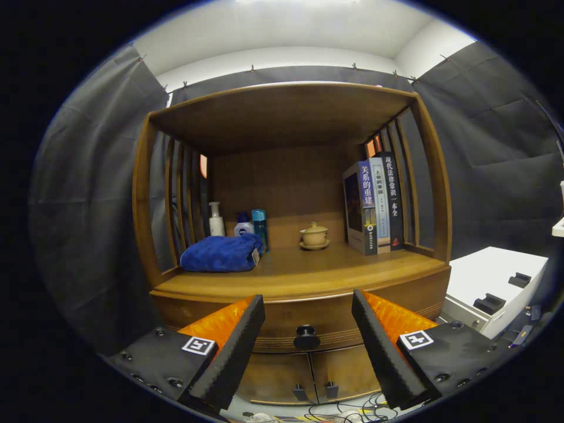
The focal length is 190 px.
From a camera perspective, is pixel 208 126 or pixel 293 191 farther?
pixel 293 191

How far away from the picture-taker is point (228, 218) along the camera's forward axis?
729 millimetres

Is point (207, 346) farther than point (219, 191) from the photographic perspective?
No

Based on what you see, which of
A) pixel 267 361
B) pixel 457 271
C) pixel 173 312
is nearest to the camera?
pixel 267 361

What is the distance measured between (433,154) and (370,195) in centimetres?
20.2

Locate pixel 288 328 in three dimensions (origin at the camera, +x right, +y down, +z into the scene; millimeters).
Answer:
(3, 226, 269)

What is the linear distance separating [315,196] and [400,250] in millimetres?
381

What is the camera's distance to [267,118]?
0.454 m

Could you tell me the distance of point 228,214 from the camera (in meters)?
0.730

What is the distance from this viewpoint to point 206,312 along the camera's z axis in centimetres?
28.3

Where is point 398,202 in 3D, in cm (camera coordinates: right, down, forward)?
(30.7, -2.9, 44.4)

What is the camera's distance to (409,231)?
1.414ft

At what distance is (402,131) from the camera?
411 millimetres

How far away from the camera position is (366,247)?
1.459 feet

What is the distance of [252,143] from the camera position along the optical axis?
0.632 meters

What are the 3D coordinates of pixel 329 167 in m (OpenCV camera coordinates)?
(0.178, -0.195, 0.710)

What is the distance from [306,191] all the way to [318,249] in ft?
0.847

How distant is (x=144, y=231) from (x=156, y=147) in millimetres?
1193

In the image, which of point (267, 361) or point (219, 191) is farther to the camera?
point (219, 191)

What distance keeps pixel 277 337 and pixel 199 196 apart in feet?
1.792

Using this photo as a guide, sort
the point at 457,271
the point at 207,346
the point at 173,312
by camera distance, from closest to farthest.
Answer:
the point at 207,346 < the point at 173,312 < the point at 457,271

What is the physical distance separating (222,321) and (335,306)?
0.753 feet

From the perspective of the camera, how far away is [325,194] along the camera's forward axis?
27.75 inches
